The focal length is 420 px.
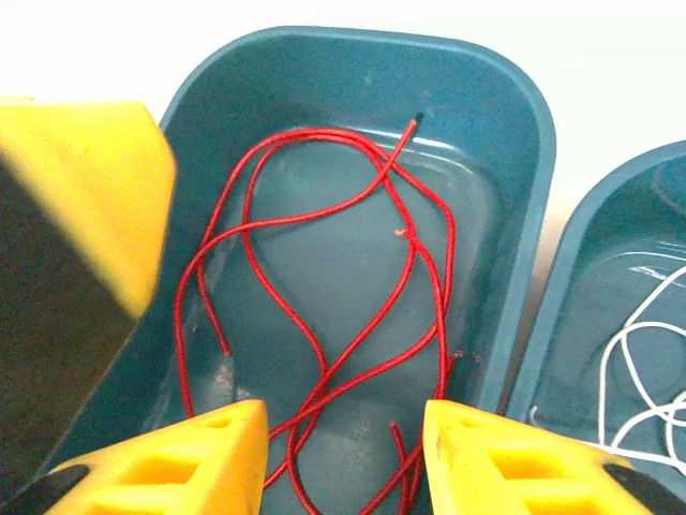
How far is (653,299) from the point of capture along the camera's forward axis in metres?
0.18

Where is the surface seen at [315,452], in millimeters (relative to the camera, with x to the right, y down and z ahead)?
(-13, 87, 193)

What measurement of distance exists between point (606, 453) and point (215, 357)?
18.6cm

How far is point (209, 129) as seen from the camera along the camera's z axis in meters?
0.21

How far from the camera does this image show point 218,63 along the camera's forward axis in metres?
0.19

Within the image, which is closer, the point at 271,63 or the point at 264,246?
the point at 271,63

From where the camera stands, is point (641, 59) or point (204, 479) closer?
point (204, 479)

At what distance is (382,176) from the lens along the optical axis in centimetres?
21.7

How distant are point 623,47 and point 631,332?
14.9 cm

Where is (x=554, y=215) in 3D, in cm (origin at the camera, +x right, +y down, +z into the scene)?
(10.1, -2.2, 20.1)

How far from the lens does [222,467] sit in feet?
0.21

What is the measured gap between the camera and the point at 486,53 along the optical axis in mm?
160

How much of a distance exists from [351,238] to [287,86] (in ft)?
0.27

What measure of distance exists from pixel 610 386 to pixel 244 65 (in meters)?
0.21

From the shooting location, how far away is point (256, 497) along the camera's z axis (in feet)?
0.27

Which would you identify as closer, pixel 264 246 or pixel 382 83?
pixel 382 83

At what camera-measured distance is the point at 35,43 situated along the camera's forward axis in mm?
336
